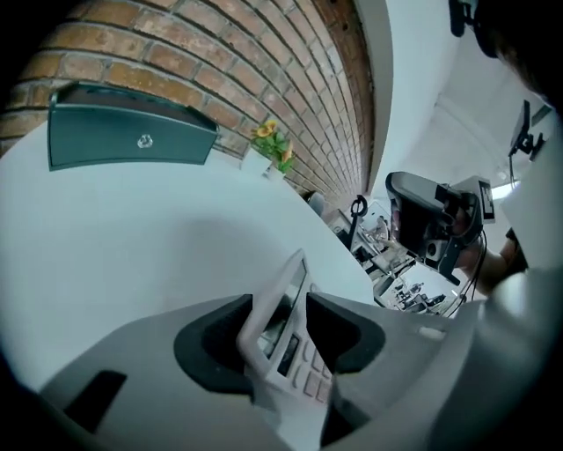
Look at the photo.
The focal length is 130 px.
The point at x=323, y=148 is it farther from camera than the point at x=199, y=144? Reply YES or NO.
YES

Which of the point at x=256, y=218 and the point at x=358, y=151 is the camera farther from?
The point at x=358, y=151

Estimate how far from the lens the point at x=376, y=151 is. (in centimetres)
About 98.1 cm

